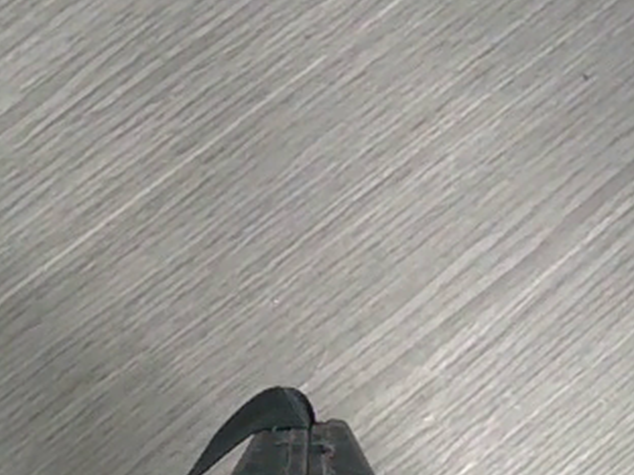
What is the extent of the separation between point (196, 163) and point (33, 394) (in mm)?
79

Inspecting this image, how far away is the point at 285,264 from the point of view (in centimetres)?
25.4

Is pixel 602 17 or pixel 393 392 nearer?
pixel 393 392

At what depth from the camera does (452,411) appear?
0.832ft

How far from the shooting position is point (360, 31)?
0.871 ft

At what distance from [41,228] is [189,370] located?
5.7 centimetres

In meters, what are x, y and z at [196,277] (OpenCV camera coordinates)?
(-0.034, 0.012, 0.251)

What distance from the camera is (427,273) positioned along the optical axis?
25.8 cm

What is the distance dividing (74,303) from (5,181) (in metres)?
0.039

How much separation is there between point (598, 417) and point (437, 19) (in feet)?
0.420

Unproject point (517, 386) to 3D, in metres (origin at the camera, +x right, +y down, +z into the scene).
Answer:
(0.059, 0.044, 0.257)

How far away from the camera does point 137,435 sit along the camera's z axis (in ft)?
0.796

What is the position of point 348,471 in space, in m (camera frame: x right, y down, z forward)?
(0.004, 0.031, 0.114)

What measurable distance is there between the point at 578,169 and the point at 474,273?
4.5 centimetres

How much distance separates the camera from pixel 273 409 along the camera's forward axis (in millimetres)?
246

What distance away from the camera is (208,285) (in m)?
0.251

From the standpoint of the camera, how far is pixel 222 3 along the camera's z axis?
262 millimetres

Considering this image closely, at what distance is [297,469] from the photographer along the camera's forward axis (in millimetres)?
114

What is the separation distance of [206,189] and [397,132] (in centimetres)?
5.8
